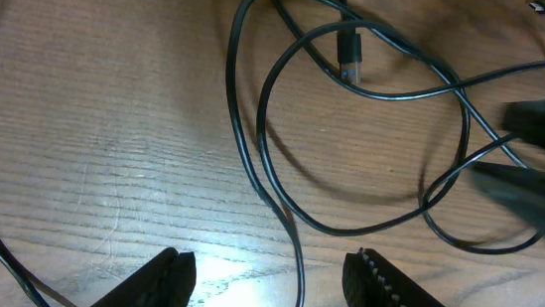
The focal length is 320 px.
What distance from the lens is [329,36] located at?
20.7 centimetres

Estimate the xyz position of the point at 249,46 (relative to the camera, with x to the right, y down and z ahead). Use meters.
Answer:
(-0.014, -0.066, 0.197)

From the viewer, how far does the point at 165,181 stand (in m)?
0.20

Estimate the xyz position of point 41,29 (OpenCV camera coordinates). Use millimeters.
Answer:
(-126, -67, 173)

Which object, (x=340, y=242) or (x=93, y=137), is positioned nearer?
(x=93, y=137)

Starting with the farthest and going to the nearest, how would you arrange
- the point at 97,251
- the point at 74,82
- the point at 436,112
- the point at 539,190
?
the point at 436,112
the point at 97,251
the point at 74,82
the point at 539,190

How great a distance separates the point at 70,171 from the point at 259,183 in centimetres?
11.4

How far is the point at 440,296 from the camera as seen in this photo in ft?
0.87

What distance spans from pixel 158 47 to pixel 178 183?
83mm

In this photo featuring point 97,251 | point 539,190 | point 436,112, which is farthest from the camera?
point 436,112

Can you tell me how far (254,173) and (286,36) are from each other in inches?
3.50

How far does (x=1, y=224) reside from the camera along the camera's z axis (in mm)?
186

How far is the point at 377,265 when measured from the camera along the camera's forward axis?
8.2 centimetres

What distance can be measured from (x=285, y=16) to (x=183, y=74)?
72 millimetres

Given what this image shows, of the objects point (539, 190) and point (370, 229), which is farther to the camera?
point (370, 229)

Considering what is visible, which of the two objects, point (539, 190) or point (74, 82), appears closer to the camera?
point (539, 190)

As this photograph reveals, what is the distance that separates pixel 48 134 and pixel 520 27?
1.068 feet

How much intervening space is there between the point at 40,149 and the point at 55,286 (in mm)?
87

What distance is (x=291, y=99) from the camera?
20.9 centimetres

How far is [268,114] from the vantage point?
208 mm

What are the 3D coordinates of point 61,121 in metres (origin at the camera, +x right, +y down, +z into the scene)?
(-0.122, -0.018, 0.183)

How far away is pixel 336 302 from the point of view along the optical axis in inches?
9.67

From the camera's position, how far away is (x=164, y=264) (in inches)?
3.26
